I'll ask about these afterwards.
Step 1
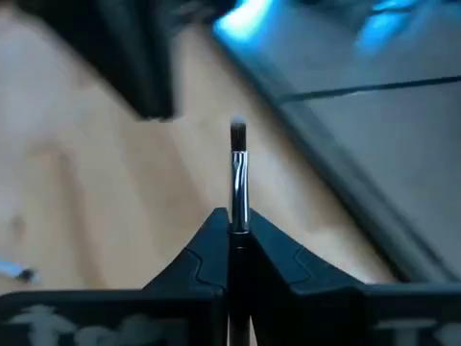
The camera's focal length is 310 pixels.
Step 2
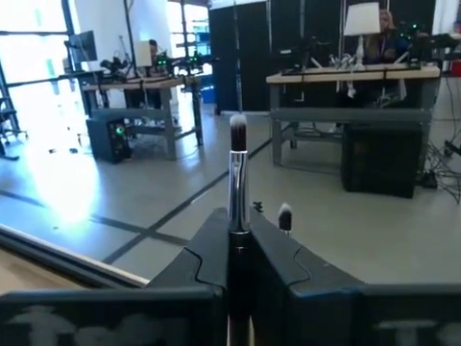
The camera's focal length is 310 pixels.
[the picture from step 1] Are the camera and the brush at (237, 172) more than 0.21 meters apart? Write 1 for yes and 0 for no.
0
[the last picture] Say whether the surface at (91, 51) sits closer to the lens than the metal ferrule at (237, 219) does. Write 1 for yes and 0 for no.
0
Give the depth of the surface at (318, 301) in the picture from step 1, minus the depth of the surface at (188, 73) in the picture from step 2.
-3.59 meters
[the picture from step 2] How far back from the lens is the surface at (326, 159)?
3.10 meters
